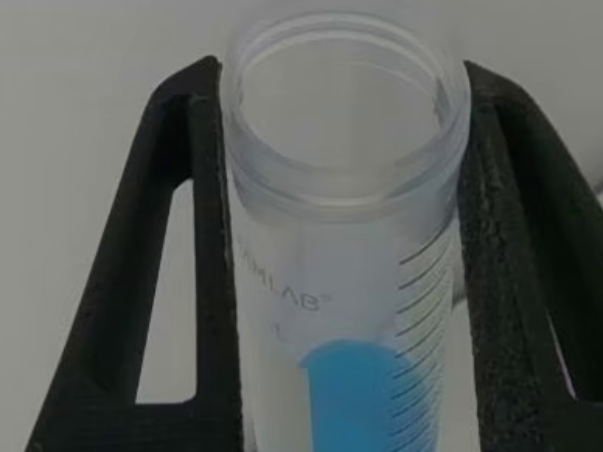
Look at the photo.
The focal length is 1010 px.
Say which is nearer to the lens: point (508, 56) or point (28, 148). Point (28, 148), I think.
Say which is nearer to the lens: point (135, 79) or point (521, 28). Point (135, 79), I think.
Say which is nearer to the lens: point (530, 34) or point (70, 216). Point (70, 216), I think.
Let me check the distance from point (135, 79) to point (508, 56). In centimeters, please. Somewhere around 18.0 centimeters.
